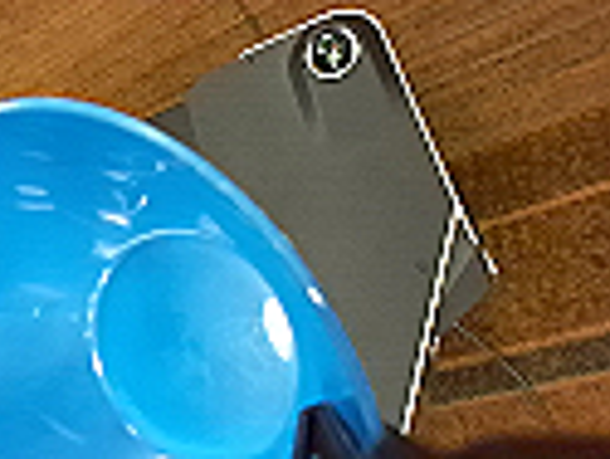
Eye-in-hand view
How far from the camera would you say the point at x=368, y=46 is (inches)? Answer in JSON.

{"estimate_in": 18}

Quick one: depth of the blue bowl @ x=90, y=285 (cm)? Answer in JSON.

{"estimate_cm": 17}

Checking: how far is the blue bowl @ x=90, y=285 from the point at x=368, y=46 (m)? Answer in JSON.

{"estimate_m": 0.38}

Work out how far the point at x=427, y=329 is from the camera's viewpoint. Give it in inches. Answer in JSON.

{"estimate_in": 15}

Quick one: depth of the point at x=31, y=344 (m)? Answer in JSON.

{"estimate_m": 0.16}

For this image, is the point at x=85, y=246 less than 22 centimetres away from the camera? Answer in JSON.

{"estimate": true}

